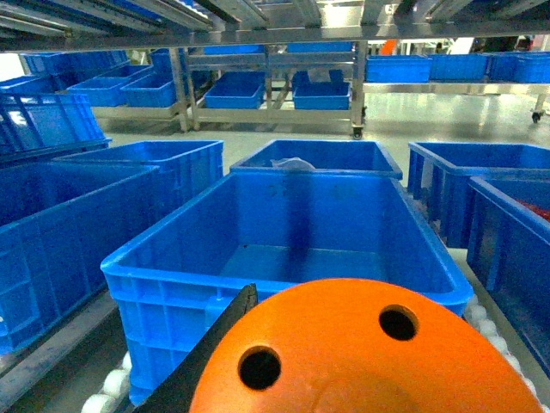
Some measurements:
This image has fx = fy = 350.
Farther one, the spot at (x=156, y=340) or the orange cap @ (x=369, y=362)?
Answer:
spot at (x=156, y=340)
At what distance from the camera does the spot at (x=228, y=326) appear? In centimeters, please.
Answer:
8.9
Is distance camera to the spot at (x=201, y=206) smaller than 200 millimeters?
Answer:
No.
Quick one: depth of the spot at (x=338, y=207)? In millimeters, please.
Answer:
680
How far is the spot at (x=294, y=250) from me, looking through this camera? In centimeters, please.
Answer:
70.4
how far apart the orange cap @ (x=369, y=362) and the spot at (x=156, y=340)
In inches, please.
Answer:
12.2
